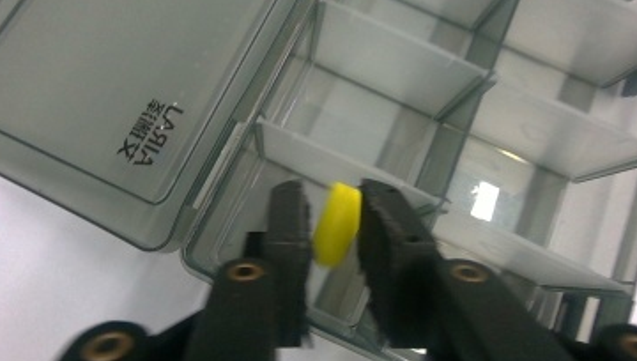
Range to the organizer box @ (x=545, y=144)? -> approx. 16 centimetres
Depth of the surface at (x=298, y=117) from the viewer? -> approx. 17 centimetres
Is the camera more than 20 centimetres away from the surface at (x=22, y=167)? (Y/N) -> N
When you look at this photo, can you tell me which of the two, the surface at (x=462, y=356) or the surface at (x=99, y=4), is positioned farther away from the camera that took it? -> the surface at (x=99, y=4)
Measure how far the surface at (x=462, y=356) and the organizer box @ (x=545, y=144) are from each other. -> approx. 13 centimetres
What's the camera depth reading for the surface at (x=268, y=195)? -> approx. 16 centimetres
